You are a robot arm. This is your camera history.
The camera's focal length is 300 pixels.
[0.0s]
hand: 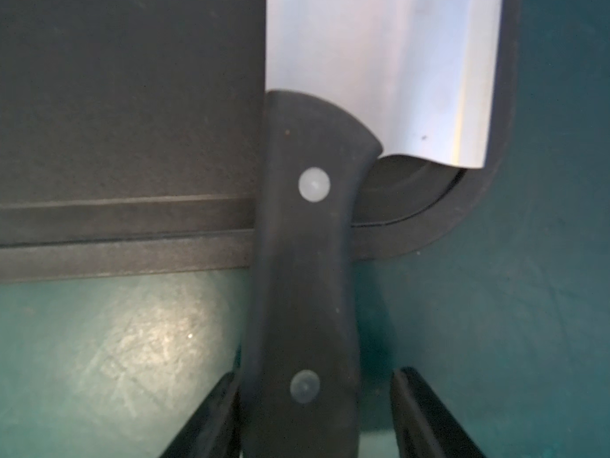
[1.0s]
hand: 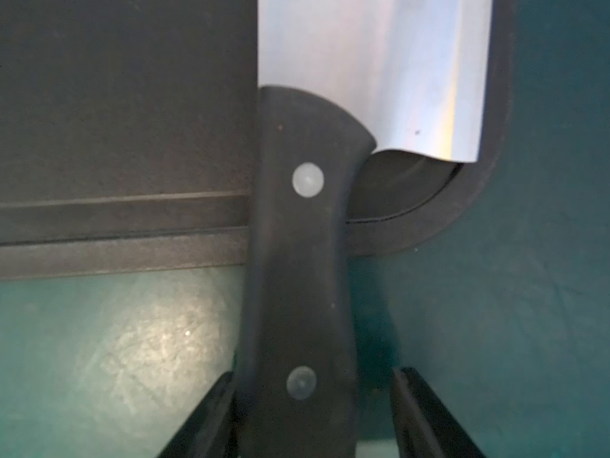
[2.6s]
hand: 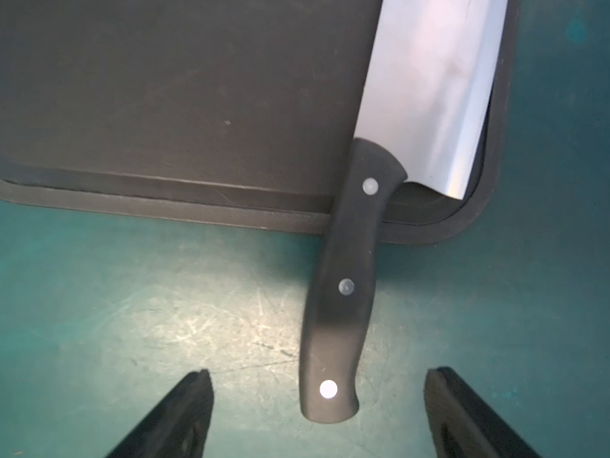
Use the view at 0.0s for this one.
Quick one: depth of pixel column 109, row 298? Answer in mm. 90 millimeters
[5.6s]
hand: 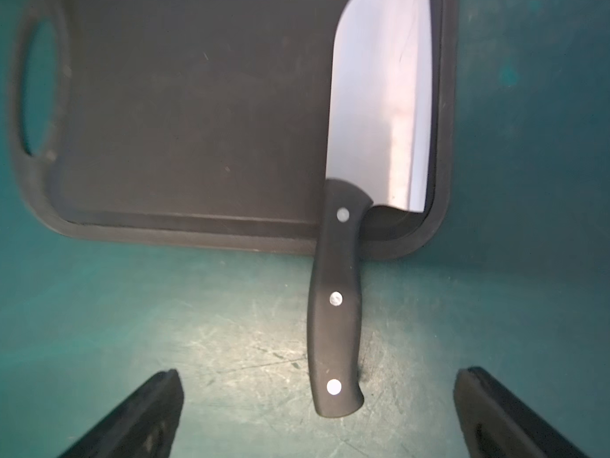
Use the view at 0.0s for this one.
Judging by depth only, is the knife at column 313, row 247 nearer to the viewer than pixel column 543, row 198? yes
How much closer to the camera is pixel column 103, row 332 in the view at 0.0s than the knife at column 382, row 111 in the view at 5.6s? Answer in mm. 103 millimeters
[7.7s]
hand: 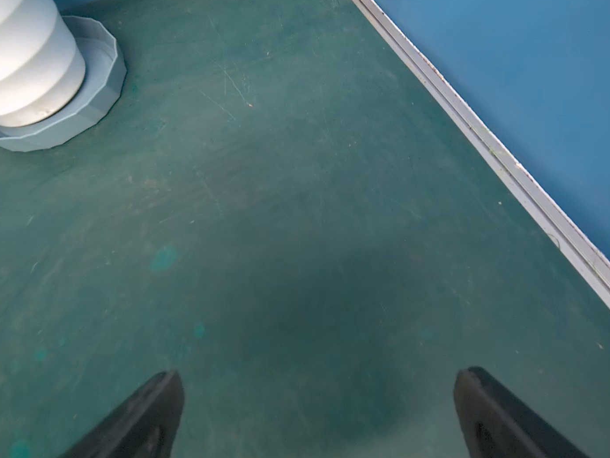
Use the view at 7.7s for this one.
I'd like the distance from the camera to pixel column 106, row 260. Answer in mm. 205 millimeters
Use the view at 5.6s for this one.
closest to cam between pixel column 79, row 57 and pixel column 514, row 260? pixel column 514, row 260
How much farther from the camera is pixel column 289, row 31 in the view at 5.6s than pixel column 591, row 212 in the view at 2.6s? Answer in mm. 45 millimeters
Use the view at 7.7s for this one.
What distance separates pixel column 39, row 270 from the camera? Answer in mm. 205 millimeters
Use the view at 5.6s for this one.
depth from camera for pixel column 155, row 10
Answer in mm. 219 millimeters
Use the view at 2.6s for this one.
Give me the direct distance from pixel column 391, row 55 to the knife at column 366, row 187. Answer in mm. 68 millimeters
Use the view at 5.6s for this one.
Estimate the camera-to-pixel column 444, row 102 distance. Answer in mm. 195 millimeters
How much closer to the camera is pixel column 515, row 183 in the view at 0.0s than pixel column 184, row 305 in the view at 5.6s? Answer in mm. 110 millimeters
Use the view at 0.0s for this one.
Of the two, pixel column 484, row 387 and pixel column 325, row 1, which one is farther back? pixel column 484, row 387
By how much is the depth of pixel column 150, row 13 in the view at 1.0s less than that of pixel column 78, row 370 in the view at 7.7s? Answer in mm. 93 millimeters
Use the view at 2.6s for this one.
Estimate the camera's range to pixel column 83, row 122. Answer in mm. 160 millimeters
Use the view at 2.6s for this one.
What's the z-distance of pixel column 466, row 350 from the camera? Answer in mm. 165 millimeters
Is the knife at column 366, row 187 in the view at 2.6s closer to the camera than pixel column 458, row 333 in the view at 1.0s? no
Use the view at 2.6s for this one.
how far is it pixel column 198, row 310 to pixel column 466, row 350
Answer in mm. 152 millimeters
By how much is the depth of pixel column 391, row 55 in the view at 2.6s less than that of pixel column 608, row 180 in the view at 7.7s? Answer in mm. 39 millimeters
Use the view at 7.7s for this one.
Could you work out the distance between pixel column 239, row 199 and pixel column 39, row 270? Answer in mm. 142 millimeters
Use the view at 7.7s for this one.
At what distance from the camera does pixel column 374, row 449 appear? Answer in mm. 152 millimeters
